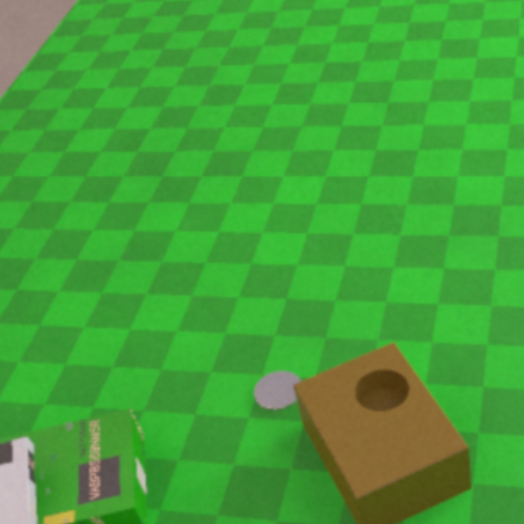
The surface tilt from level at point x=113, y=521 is 89 deg.
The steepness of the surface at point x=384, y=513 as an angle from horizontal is 90 deg.
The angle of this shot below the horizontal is 40 deg.
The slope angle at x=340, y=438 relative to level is 0 deg.
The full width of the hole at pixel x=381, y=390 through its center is 0.02 m.
